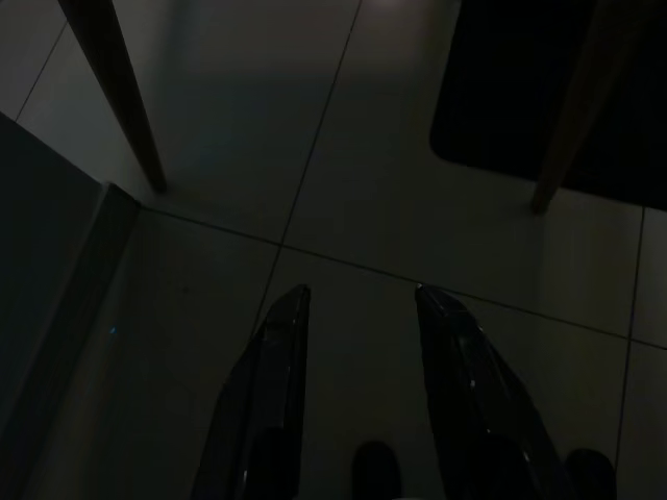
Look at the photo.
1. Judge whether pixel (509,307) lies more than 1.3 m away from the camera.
no
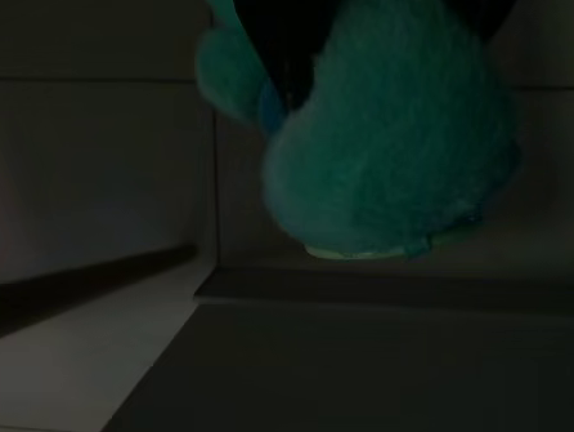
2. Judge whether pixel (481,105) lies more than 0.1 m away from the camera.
no
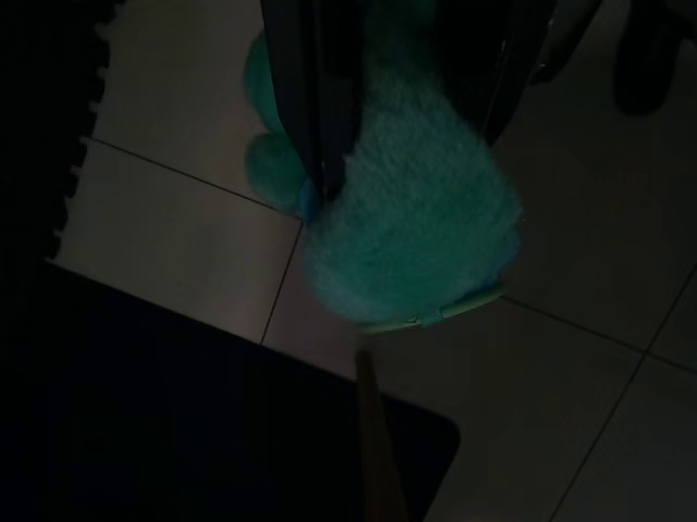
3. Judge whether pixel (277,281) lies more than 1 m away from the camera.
no
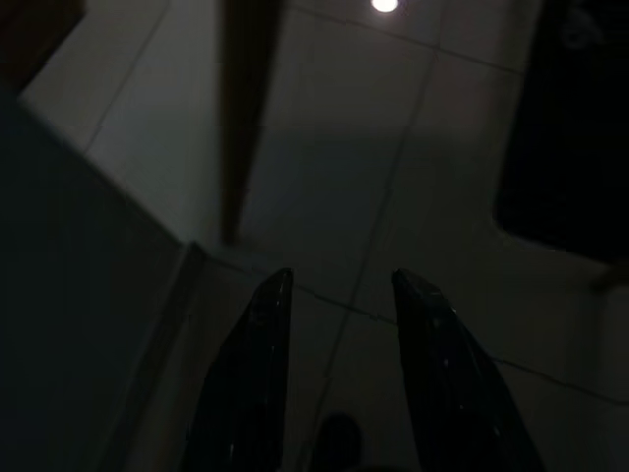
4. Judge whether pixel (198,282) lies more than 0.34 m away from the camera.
yes
